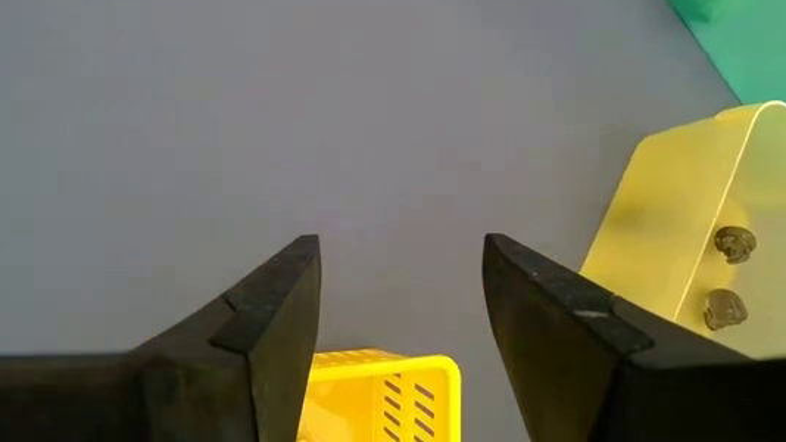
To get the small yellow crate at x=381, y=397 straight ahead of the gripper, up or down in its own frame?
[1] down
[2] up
[1]
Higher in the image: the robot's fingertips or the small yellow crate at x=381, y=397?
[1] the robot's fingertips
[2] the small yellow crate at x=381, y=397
[1]
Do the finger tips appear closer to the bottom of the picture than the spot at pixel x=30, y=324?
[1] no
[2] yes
[1]
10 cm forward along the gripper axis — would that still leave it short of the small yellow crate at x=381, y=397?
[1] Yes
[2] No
[2]
